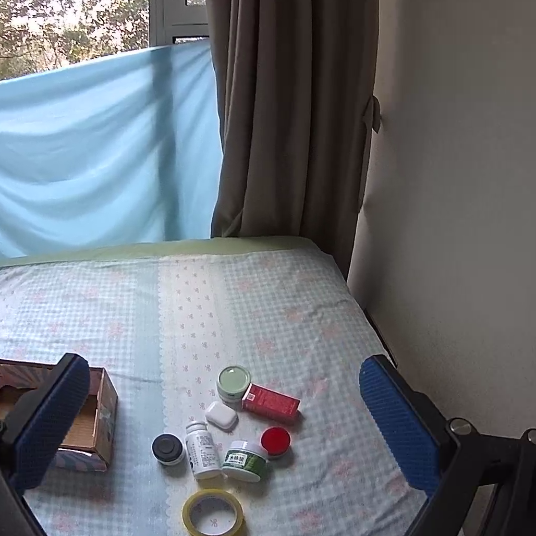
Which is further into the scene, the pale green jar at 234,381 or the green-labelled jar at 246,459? The pale green jar is farther.
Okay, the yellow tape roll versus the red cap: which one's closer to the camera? It's the yellow tape roll.
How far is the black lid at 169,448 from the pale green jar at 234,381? My estimate is 18.6cm.
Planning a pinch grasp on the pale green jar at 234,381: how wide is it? About 6.3cm across.
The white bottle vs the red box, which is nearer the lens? Looks like the white bottle.
